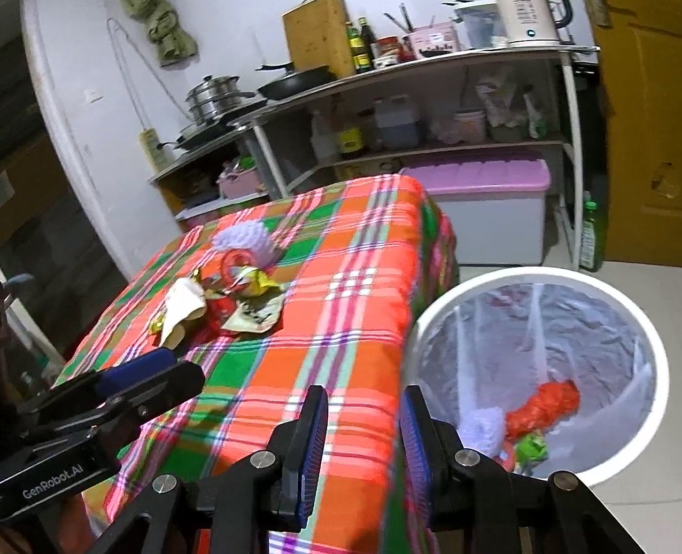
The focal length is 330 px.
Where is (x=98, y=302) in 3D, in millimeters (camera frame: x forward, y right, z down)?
(2349, -2181, 155)

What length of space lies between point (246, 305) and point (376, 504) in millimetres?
227

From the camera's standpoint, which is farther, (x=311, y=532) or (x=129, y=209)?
(x=129, y=209)

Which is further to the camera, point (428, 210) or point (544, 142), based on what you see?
point (544, 142)

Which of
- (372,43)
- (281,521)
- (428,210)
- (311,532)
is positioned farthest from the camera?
(372,43)

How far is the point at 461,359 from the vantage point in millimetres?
338

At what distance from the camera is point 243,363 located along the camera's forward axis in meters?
0.277

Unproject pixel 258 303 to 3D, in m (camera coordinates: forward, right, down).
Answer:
(0.334, -0.085, 0.026)

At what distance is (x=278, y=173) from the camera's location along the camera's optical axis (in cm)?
118.3

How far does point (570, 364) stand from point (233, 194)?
1.289 m

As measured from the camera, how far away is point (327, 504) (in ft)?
0.494

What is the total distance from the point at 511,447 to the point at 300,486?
1.128ft

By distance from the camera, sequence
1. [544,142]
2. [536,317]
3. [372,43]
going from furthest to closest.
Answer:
[372,43] > [544,142] > [536,317]

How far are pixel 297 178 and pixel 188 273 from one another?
2.898 ft

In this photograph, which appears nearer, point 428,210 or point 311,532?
point 311,532

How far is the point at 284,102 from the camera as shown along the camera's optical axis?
95.3cm

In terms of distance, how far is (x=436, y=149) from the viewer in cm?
111.2

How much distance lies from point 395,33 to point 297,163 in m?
0.686

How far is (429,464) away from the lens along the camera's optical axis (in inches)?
2.76

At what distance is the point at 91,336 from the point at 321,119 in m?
1.145

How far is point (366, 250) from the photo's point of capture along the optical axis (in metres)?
0.365

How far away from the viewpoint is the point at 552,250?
3.389 feet

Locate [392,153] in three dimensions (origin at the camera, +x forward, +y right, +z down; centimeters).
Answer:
(121.8, 19.2, -48.8)
